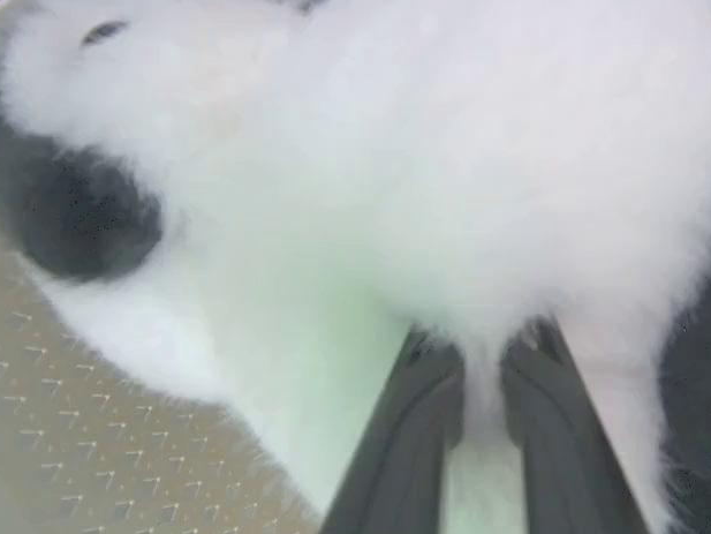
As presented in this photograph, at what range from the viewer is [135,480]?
0.768ft

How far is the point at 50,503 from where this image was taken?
20.8cm

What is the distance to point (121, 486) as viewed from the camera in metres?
0.23

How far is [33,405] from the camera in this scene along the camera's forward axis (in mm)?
220

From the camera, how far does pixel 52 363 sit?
231 millimetres

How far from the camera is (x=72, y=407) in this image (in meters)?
0.23

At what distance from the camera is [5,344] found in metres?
0.22
